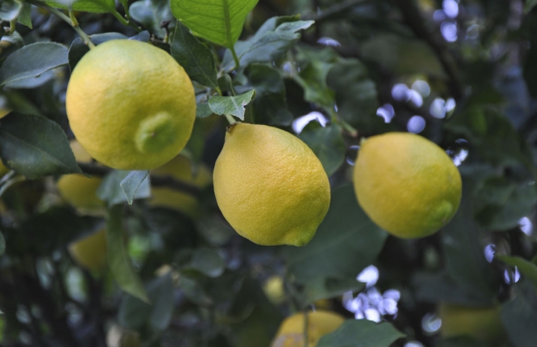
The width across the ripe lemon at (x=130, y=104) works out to 6.4 cm.
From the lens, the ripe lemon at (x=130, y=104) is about 38.0 cm away.
